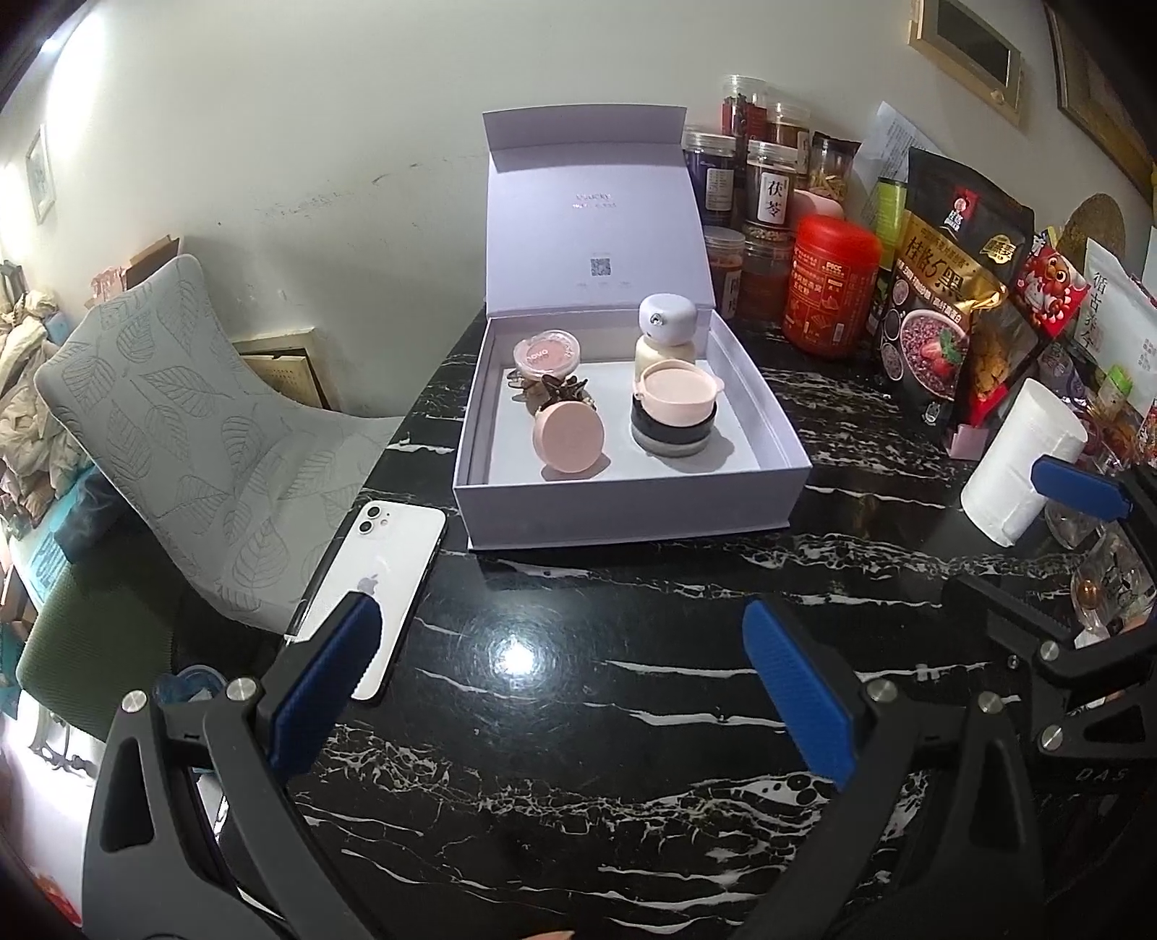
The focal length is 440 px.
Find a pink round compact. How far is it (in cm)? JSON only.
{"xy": [568, 429], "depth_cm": 31.3}
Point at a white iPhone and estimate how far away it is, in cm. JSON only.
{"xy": [383, 560], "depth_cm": 27.8}
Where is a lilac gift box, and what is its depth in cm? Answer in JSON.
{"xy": [592, 217], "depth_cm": 41.0}
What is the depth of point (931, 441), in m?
0.341
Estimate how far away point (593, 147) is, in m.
0.416
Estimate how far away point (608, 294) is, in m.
0.406
